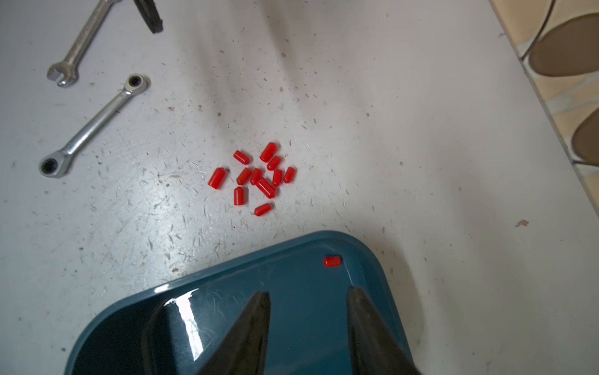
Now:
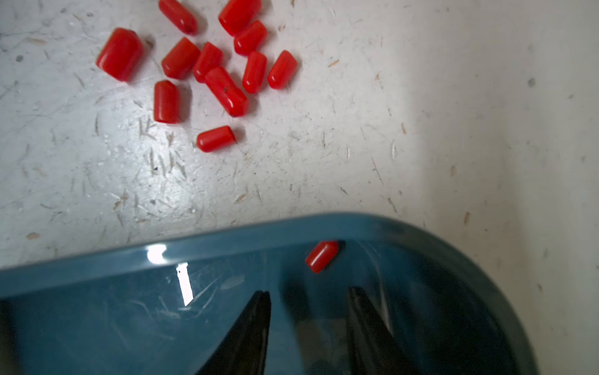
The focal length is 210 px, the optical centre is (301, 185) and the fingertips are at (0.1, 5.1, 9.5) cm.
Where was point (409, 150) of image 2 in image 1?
[351, 201]
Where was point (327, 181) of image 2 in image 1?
[315, 221]
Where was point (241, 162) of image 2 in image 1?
[274, 218]
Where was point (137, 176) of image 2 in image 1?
[225, 232]
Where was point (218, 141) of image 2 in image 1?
[263, 210]
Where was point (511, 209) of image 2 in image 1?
[403, 223]
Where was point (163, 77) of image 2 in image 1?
[236, 185]
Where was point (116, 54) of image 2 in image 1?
[216, 178]
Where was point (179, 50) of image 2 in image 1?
[244, 172]
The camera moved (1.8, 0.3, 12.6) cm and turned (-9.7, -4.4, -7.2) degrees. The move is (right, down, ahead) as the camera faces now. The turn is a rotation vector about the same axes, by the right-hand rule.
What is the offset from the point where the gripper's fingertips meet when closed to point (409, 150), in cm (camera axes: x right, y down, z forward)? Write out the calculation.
Match in image 1: (351, 201)
Lens distortion: small
With the camera's turn undone = (351, 201) rotated by (9.7, 4.4, 7.2) degrees = (368, 173)
Shift in x = 368 - 409 = -41 px
Pixels from centre = 368 - 301 = 67 px
Depth = (focal length * move right - pixels from centre * move ahead) / shift = (210 * 1.8 - 67 * 12.6) / (-41) = (378 - 844.2) / (-41) = -466.2 / (-41) = 11.4 cm
Right of the camera = (x - centre x) * depth / focal length = (409 - 301) * 11.4 / 210 = 5.9 cm
Down from the camera = (y - centre y) * depth / focal length = (150 - 185) * 11.4 / 210 = -1.9 cm
Offset = (right, down, depth) - fingertips = (5.9, -1.9, 11.4) - (0.1, 5.1, 9.5) = (5.8, -7.0, 1.9) cm
Is that point where the fingertips would close? no
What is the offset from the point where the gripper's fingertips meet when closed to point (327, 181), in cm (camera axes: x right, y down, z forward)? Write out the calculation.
Match in image 1: (315, 221)
Lens distortion: small
With the camera's turn undone = (315, 221) rotated by (9.7, 4.4, 7.2) degrees = (329, 188)
Shift in y = 188 - 181 = 7 px, too small to triangulate
Depth: about 11.4 cm
Right of the camera = (x - centre x) * depth / focal length = (327 - 301) * 11.4 / 210 = 1.4 cm
Down from the camera = (y - centre y) * depth / focal length = (181 - 185) * 11.4 / 210 = -0.2 cm
Offset = (right, down, depth) - fingertips = (1.4, -0.2, 11.4) - (0.1, 5.1, 9.5) = (1.3, -5.3, 1.9) cm
Is that point where the fingertips would close? no
